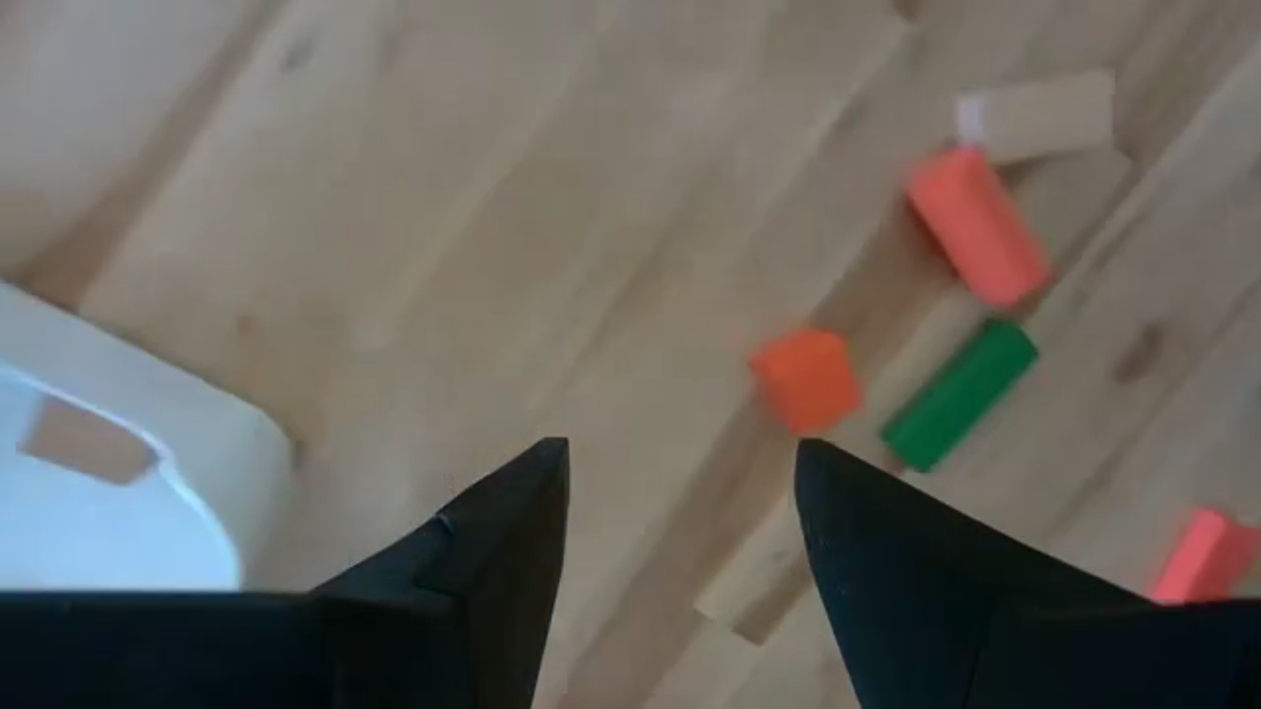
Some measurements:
<question>If a gradient fades the image to black at its top edge, which of the red cube seen at <806, 375> or the pale wood bar seen at <1041, 115> would be dimmed more? Return JSON.</question>
<answer>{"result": "the pale wood bar"}</answer>
<question>Which half of the photo would a careless crop have to discard to lose the green bar seen at <962, 390>, left or right? Return JSON.</question>
<answer>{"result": "right"}</answer>
